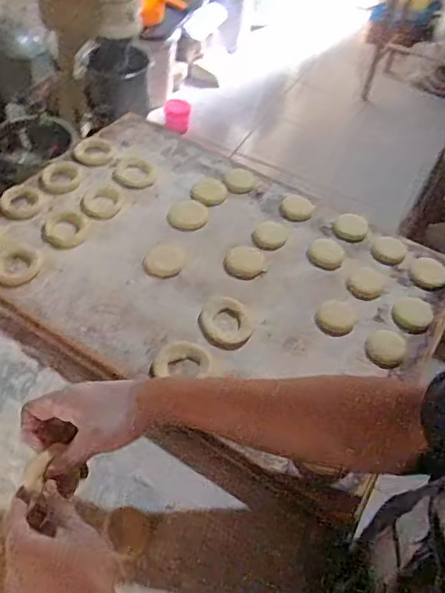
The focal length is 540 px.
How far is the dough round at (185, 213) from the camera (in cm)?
78.2
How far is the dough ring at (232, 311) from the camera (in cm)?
66.6
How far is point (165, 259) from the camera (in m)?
0.717
